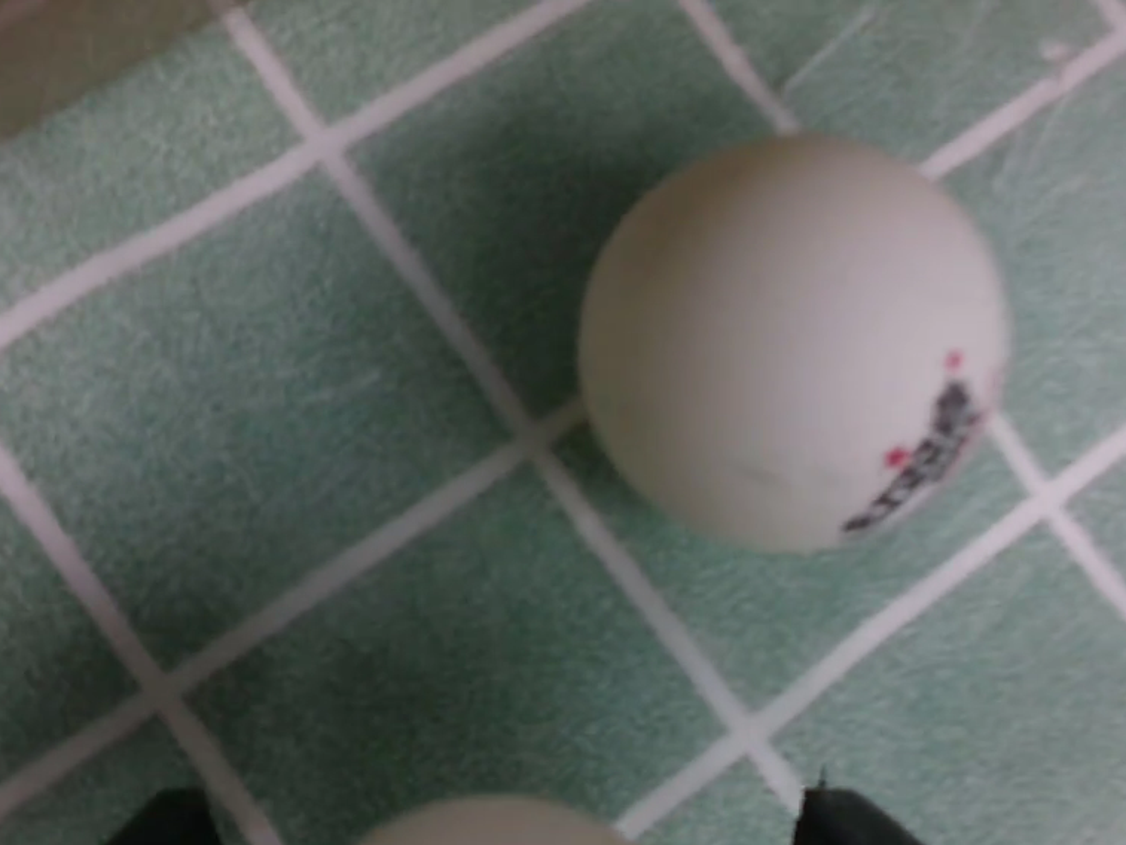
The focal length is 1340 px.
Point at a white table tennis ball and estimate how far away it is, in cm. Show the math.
Position in the image: (792, 351)
Edge pixels: (665, 511), (914, 171)
Apparent size = sqrt((914 - 665)^2 + (511 - 171)^2) = 421 px
True size: about 3.8 cm
Depth = focal length * true size / apparent size = 1340 * 3.8 / 421 = 12.1 cm
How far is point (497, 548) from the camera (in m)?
0.14
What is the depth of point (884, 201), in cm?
12.0
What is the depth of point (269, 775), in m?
0.14
